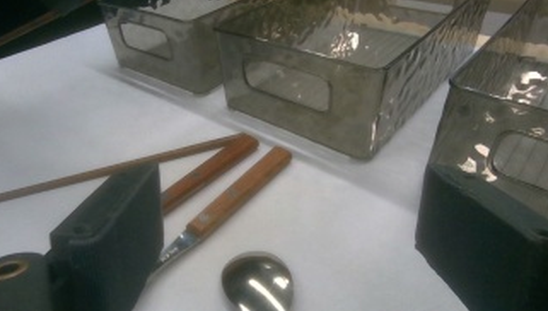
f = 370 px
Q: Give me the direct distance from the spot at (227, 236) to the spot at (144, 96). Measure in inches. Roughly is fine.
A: 8 inches
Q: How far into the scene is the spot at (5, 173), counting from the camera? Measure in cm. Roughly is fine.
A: 29 centimeters
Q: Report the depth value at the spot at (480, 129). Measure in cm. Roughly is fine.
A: 21 centimeters
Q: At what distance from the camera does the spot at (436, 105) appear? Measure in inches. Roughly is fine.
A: 13 inches
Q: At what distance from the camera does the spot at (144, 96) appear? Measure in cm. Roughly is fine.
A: 38 centimeters
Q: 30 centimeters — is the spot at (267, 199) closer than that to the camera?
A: Yep
